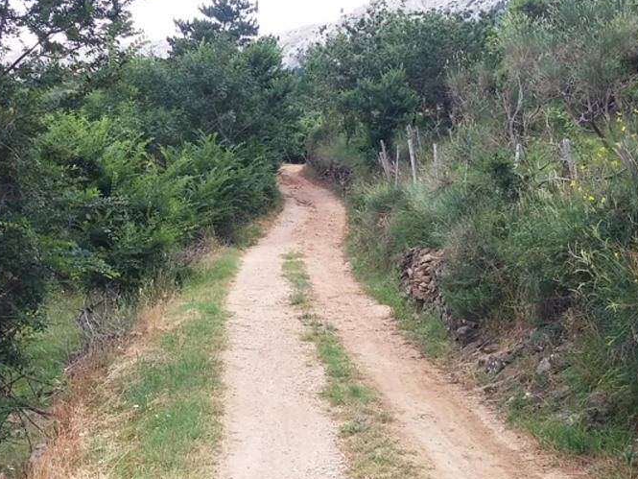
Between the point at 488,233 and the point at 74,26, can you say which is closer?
the point at 74,26

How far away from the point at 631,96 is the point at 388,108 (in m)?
12.6

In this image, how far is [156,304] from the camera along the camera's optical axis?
1189cm

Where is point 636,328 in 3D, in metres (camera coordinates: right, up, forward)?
(2.62, -0.74, 5.79)

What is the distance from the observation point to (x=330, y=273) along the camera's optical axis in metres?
15.3

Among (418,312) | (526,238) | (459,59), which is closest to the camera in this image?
(526,238)

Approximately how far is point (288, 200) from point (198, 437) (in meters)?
22.5

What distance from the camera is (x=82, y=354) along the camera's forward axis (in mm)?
9970

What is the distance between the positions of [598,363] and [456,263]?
11.7 feet

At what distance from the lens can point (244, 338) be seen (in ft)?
32.2

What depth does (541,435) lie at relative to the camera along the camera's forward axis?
6272 mm

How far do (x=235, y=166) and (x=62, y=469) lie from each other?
17.6m

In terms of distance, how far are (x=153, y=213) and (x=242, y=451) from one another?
372 inches

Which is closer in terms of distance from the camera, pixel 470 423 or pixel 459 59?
pixel 470 423

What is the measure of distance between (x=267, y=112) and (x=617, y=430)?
2221cm

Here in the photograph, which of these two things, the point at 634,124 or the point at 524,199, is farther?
the point at 634,124

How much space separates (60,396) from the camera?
823 centimetres

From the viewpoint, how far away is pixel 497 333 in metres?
8.61

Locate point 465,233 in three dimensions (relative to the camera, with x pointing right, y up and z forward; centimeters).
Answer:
(207, 8, 977)

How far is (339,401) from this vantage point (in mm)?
7216

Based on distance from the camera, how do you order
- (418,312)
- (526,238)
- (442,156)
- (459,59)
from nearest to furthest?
(526,238) → (418,312) → (442,156) → (459,59)

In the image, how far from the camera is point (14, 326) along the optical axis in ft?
24.2

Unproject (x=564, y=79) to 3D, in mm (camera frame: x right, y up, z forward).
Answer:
(5146, 3364, 14621)
